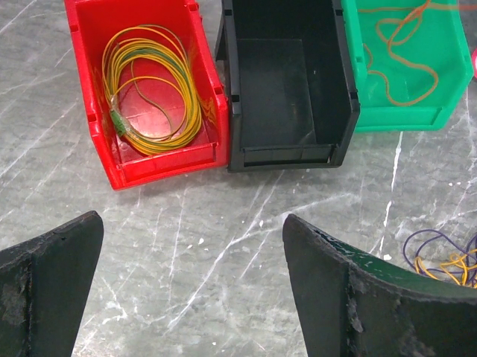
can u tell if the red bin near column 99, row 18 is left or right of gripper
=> left
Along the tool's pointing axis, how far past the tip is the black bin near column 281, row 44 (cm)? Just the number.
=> 29.6
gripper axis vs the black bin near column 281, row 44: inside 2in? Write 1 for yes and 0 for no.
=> 0
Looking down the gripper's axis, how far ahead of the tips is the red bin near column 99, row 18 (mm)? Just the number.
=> 242
